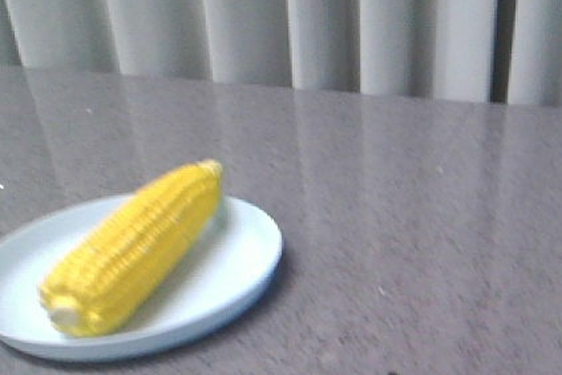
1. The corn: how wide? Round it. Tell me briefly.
Close to 2 inches.
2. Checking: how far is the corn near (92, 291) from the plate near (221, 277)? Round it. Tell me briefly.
Best guess: 4 inches.
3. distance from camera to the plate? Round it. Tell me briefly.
It's about 17 inches away.
